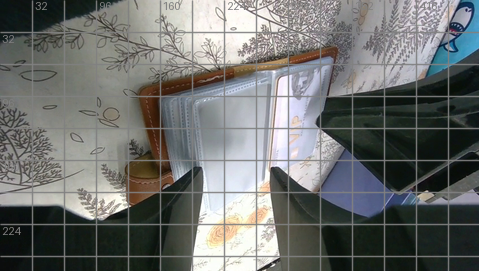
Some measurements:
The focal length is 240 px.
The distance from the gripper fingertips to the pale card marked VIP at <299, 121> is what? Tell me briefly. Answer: I'd put it at 7.7 centimetres.
